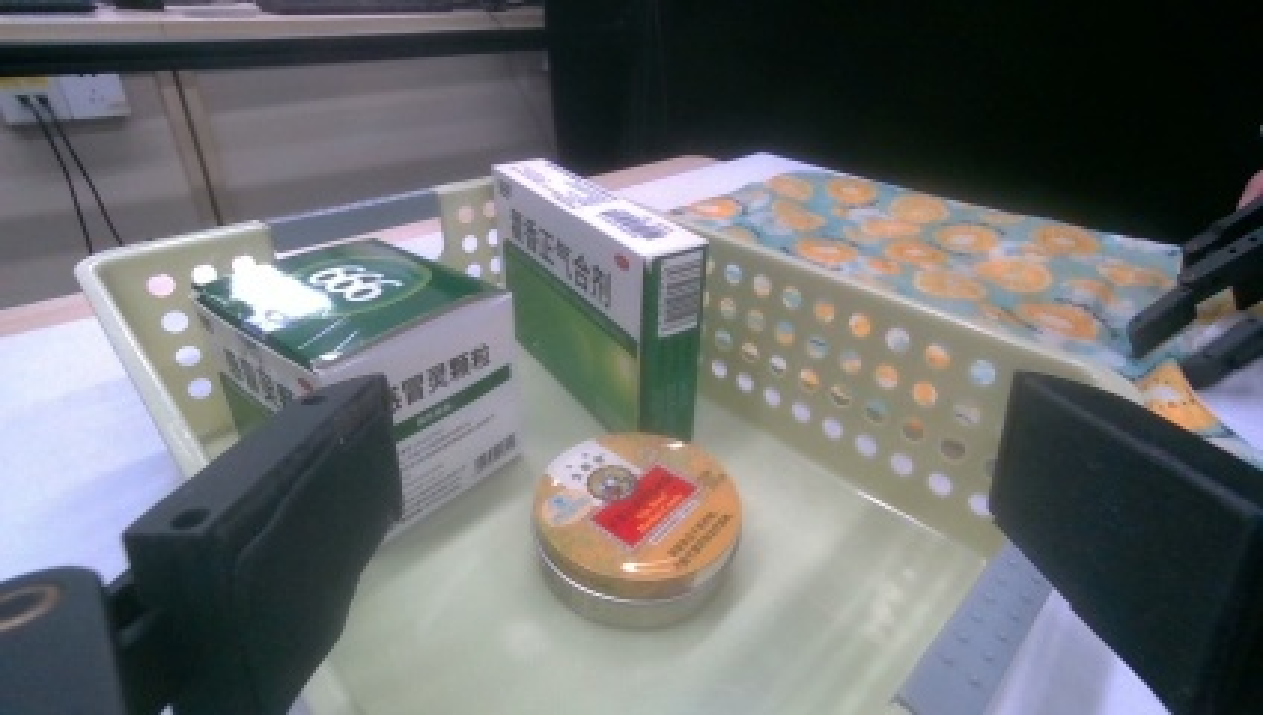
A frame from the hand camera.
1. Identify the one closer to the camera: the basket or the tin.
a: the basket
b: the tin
b
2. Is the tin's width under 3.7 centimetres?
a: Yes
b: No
b
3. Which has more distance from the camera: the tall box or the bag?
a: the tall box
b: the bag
b
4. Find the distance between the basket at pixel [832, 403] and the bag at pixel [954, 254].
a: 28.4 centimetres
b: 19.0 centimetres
a
